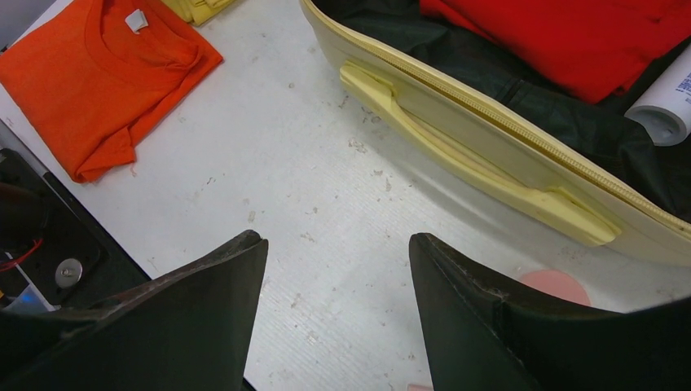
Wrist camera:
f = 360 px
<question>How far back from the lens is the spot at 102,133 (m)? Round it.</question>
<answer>About 0.38 m from the camera.</answer>
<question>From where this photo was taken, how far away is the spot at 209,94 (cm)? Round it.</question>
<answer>Depth: 39 cm.</answer>
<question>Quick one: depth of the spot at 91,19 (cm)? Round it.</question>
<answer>42 cm from the camera.</answer>
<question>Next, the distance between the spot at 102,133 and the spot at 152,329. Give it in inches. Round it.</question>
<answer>About 16 in, straight-line.</answer>
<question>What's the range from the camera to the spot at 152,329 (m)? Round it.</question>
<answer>Estimated at 0.06 m.</answer>
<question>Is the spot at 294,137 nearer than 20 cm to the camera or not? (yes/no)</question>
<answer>no</answer>
